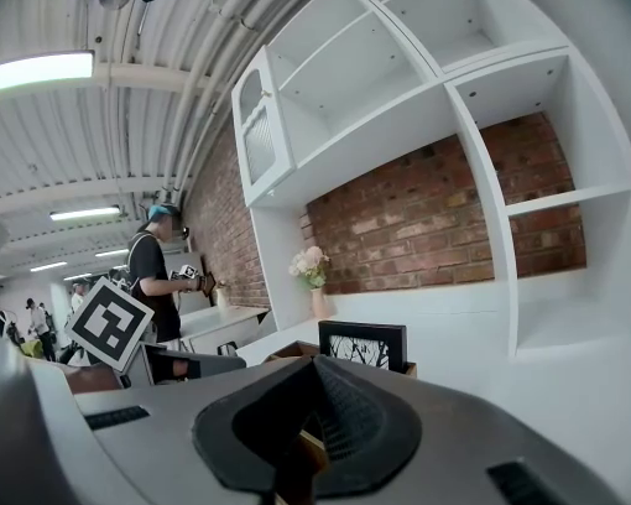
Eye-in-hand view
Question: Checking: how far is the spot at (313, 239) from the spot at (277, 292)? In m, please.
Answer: around 0.334 m

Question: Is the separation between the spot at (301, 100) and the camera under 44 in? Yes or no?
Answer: yes

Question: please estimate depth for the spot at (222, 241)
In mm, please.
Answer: around 1820 mm

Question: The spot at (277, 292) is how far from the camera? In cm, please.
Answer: around 72.2 cm

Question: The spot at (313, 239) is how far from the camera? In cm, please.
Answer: around 92.5 cm

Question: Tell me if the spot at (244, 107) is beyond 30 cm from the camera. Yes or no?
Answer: yes

